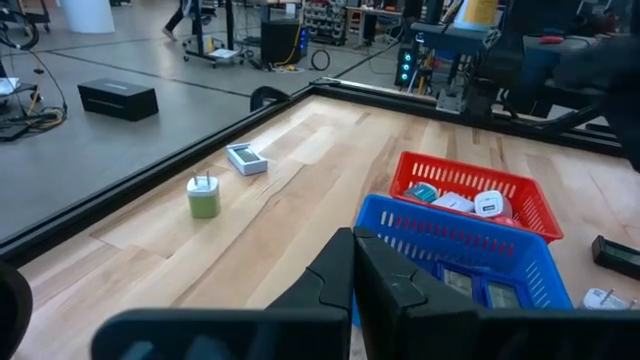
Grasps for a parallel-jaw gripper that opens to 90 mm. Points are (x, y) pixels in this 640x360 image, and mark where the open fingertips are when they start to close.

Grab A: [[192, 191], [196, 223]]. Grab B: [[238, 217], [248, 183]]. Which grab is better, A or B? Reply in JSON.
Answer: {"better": "A", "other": "misses"}

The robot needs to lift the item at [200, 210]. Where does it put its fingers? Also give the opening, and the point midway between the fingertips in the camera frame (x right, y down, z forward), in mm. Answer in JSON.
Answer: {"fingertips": [[179, 207], [230, 203]], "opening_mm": 52, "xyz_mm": [-126, 24, 346]}

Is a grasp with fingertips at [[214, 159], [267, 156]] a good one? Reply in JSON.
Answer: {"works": true}

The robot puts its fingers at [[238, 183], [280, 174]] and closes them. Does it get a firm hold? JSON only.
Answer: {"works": false, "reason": "misses"}

